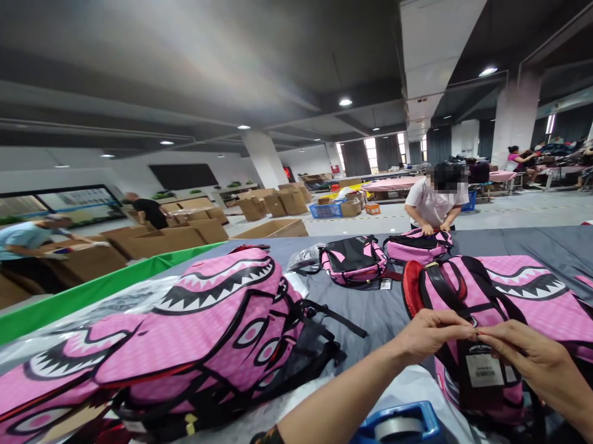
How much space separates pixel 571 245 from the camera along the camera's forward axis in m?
0.680

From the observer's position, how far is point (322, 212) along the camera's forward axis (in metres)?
4.944

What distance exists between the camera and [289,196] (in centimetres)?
563.8

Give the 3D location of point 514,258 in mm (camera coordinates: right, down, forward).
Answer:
(908, 215, 578)

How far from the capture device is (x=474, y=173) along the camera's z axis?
3.375 metres

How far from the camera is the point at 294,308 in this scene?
2.623 feet

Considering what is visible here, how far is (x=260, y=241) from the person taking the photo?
2184 millimetres

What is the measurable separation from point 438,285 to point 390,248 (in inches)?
32.97

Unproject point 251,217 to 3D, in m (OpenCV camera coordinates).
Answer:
(-1.337, -0.208, 7.224)

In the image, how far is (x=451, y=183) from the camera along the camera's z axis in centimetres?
89.4

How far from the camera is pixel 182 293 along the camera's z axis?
2.552 ft

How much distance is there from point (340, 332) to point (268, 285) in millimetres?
394

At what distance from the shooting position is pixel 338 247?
1.271 meters

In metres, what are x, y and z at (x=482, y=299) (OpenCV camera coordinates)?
(0.312, 0.182, 0.252)
